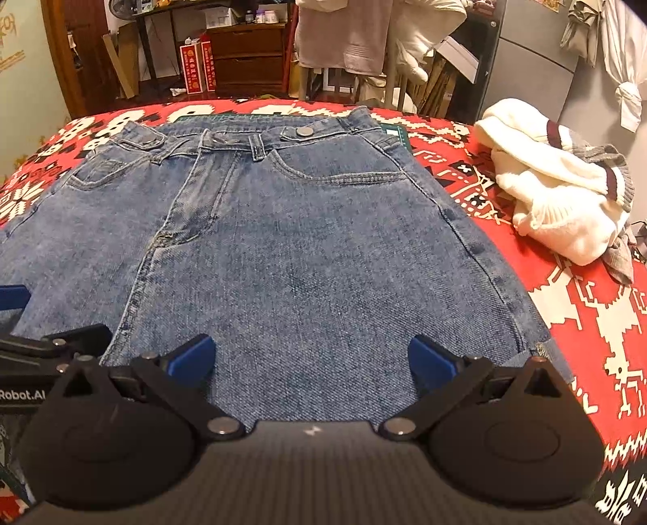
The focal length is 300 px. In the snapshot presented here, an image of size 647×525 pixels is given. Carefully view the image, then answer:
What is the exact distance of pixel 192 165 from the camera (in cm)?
24.6

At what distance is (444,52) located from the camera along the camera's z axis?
1113mm

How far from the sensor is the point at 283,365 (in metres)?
0.14

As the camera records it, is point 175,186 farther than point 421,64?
No

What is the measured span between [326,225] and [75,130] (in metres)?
0.52

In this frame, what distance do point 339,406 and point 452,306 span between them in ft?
0.29

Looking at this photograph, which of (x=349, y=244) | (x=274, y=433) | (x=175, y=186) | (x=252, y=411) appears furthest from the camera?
(x=175, y=186)

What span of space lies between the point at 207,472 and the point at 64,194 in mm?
338

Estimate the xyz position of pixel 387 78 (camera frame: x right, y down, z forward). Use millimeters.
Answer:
(249, -620, 834)

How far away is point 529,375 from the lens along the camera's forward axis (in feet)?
0.21

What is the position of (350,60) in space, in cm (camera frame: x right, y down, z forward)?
(12.3, -64.8, 78.5)

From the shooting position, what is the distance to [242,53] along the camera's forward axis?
144.0 centimetres

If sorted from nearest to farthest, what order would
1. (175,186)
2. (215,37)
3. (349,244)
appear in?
(349,244), (175,186), (215,37)

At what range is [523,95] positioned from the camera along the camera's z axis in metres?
1.09

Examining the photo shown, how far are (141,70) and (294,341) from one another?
281.3cm

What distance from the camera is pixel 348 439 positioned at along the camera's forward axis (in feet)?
0.17

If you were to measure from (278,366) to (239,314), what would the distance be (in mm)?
37

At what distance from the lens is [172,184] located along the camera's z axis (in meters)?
0.23

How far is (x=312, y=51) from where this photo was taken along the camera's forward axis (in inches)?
32.25

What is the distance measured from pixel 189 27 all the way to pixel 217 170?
2.31 metres

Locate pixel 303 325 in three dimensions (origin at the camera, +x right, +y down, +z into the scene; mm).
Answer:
(-4, 32, 158)

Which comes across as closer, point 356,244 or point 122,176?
point 356,244

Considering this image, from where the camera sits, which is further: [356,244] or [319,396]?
[356,244]
